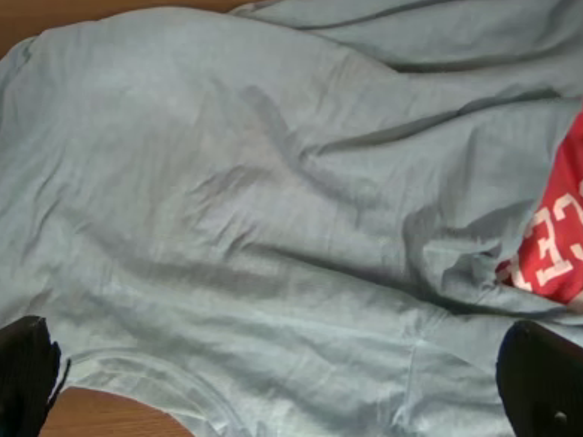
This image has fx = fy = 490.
Query: can u tell if the grey garment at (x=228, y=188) is left or right of gripper
Reply in plain English.
Result: It's left for the grey garment.
Query: How far must the jaws travel forward to reach the level of the grey garment, in cm? Reply in plain English.
Result: 28.5 centimeters or so.
